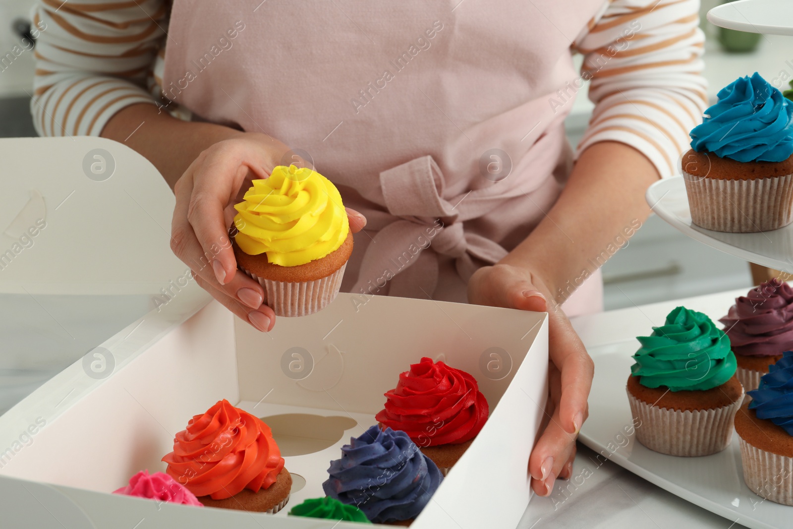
* **true distance the teal frosted cupcake at pixel (x=685, y=386) to the red frosted cupcake at pixel (x=231, y=461):** 27 cm
* **the teal frosted cupcake at pixel (x=685, y=386) width across:** 7 cm
* **width (the red frosted cupcake at pixel (x=231, y=461)):** 7 cm
